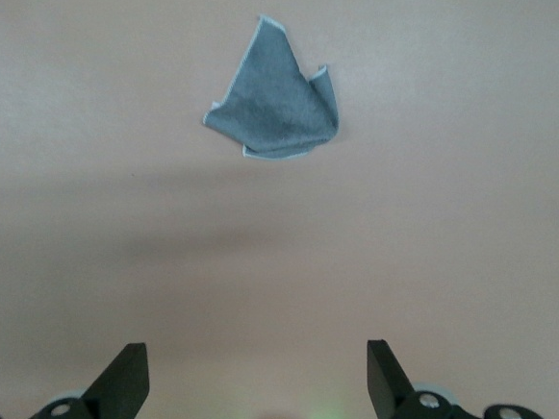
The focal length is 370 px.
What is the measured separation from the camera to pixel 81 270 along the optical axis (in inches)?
25.24

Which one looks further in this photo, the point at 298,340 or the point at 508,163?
the point at 298,340

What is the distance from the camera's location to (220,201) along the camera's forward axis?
0.61m

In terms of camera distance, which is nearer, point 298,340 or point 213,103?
point 213,103

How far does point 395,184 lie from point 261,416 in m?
0.50

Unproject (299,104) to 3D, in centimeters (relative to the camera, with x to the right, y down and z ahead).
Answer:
(3.0, -15.7, 55.7)

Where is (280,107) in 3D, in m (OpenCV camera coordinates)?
(0.001, -0.155, 0.563)

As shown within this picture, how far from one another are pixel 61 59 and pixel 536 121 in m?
0.73

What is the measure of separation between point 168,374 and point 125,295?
172 millimetres

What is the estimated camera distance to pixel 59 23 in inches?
21.50

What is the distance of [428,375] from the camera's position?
0.67m

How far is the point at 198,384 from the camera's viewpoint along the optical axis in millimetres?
691

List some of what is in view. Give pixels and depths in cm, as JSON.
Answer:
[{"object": "towel", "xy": [279, 103], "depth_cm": 56.3}]

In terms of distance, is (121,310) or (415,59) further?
(121,310)

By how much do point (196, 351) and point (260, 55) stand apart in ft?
1.69

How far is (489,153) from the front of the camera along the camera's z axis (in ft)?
1.88

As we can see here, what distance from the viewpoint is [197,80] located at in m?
0.56

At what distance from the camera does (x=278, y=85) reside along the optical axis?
0.56 meters
